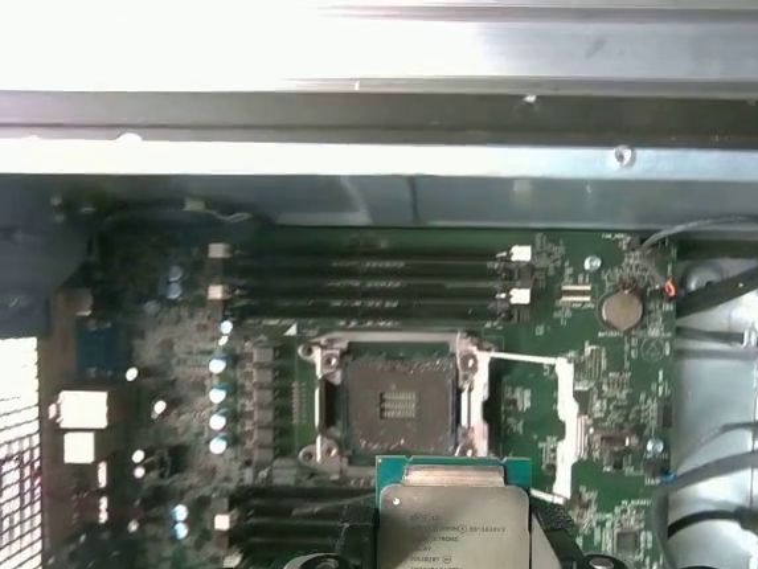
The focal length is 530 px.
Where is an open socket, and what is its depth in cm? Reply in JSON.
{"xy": [398, 404], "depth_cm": 27.1}
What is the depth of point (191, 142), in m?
0.121
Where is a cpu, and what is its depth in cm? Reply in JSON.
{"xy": [453, 553], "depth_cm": 14.4}
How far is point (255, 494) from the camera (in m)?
0.273
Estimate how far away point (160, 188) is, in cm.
20.0
